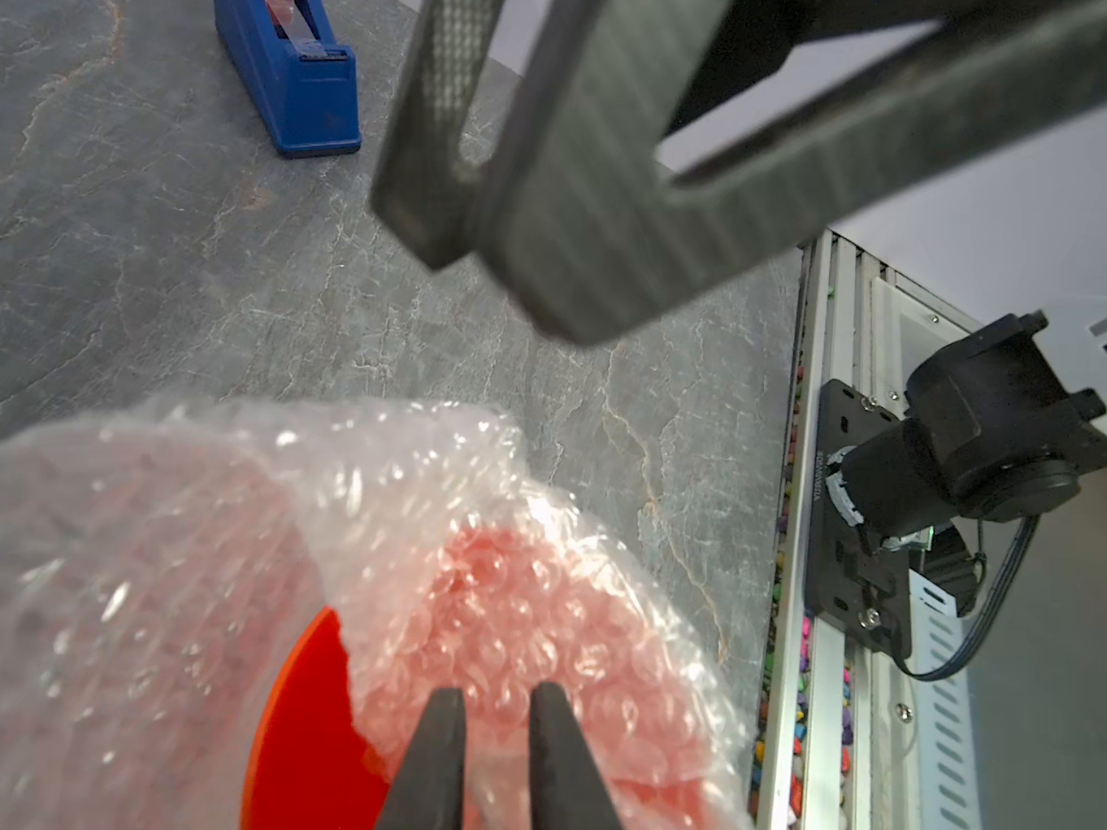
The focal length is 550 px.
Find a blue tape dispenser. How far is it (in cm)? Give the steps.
Pixel: (270, 16)
Edges: (235, 63), (327, 18)
Span in pixels = √((327 - 235)² + (63 - 18)²) = 102 px
True span ≈ 7.4 cm
Depth = focal length · true span / span in pixels = 550 · 7.4 / 102 = 39.9 cm
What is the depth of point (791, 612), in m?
0.331
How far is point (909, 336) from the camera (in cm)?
52.8
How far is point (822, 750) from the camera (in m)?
0.300
